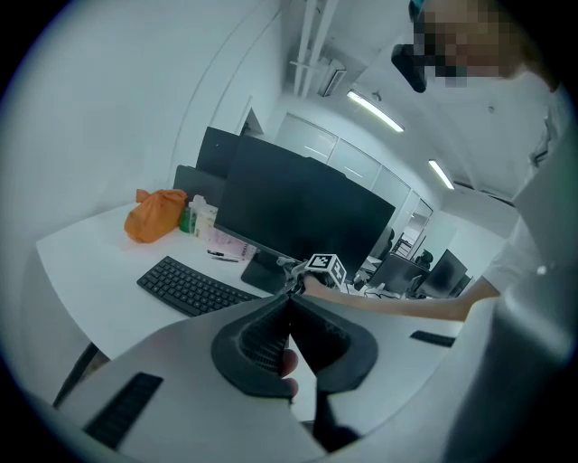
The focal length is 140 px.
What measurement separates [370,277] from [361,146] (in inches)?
113.29

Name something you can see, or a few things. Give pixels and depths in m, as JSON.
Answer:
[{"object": "monitor", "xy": [297, 209], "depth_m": 0.408}]

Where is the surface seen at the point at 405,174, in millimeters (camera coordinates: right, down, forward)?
(2898, -1348, 2627)

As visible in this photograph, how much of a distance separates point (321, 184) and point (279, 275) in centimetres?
37.5

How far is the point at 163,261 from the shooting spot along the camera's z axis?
317mm

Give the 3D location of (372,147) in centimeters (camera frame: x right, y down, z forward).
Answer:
(185.7, -179.0, 244.7)

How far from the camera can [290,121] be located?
2.300 meters

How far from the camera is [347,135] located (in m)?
2.376

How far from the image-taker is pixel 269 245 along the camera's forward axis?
0.449 metres

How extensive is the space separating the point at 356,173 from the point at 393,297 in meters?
2.668

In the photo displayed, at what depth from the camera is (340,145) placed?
8.079ft

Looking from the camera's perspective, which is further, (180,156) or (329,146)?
(329,146)

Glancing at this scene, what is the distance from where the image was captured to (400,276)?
73.7cm

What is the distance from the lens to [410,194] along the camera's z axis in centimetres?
279.3

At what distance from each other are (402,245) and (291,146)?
4.064 m

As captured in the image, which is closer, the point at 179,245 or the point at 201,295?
the point at 201,295

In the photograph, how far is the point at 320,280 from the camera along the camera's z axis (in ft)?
1.068

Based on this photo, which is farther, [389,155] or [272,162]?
[389,155]
